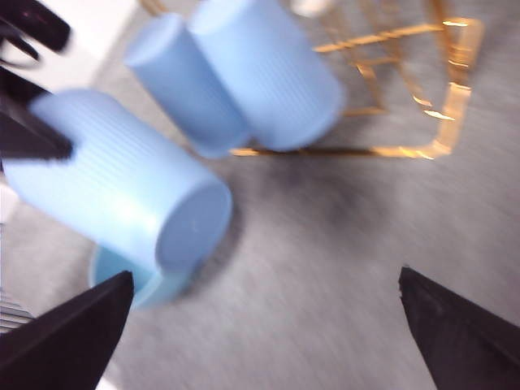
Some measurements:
the lifted cup at [123, 196] offset left or right of the gripper: left by 75 millimetres
the lifted cup at [123, 196] vert. offset from the tool axis, wrist cam: up by 2 millimetres
